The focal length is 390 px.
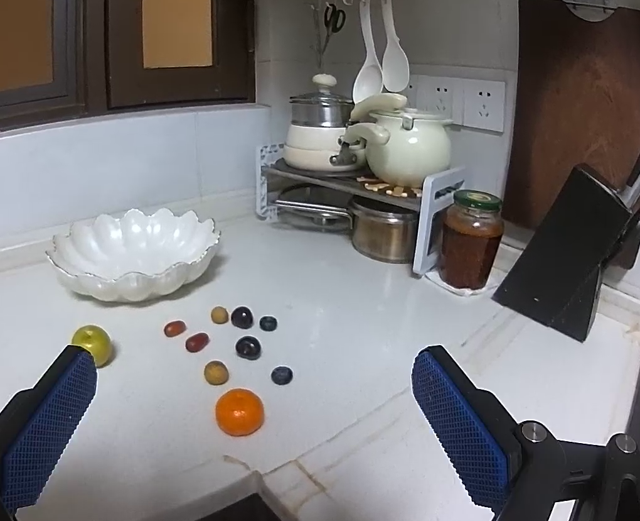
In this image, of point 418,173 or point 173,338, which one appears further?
point 418,173

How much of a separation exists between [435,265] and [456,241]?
8.6cm

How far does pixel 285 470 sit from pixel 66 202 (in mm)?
613

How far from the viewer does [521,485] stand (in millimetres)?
59

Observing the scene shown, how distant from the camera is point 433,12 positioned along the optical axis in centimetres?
61.9

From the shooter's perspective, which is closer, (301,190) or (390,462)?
(390,462)

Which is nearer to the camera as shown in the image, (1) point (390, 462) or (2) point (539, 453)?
(2) point (539, 453)

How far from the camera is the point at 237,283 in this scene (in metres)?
0.59

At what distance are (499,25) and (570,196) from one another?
333mm

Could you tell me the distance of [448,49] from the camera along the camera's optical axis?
63.2 cm

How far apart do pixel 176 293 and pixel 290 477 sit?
0.35 metres

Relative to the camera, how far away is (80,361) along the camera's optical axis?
0.288ft

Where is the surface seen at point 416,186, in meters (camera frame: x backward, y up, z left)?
(-0.651, 0.125, -0.170)

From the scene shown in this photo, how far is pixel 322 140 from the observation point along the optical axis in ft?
2.32

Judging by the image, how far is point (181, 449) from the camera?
30.2 centimetres

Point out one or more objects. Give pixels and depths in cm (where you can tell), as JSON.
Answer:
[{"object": "white scalloped bowl", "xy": [134, 256], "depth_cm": 63.3}, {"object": "green apple", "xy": [93, 344]}, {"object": "rack", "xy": [365, 178], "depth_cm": 70.3}, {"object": "jar", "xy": [470, 241], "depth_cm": 56.7}, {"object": "knife block", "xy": [569, 241], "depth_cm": 46.3}]

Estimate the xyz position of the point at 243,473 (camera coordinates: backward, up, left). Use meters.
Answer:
(-0.289, -0.182, 0.057)

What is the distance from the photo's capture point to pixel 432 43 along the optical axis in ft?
2.13
